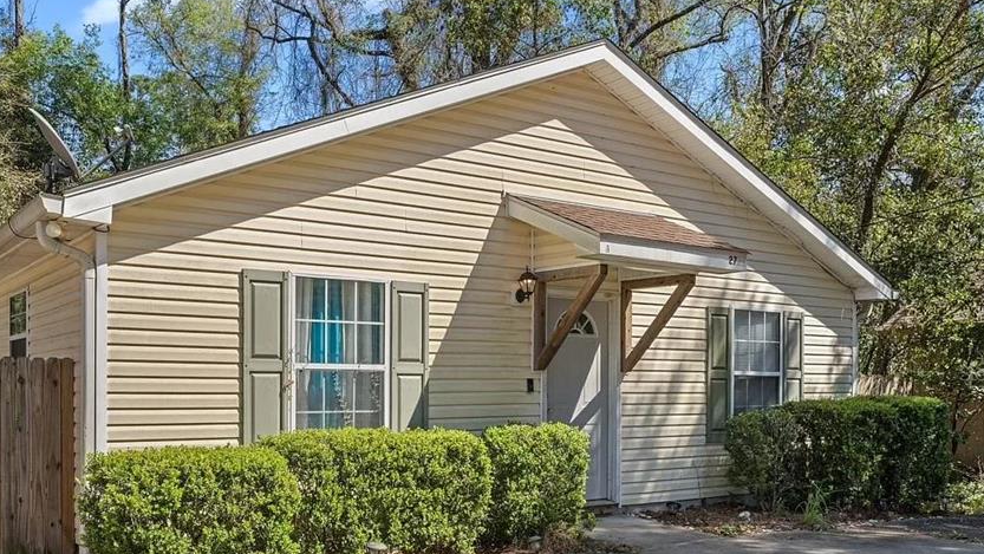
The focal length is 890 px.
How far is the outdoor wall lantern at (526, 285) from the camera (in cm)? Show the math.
Endpoints: (529, 268), (519, 303)
True span ~ 35.5 cm
Span in pixels = sqrt((529 - 519)**2 + (303 - 268)**2) = 36 px
Distance = focal length * true span / span in pixels = 890 * 35.5 / 36 = 877.6 cm
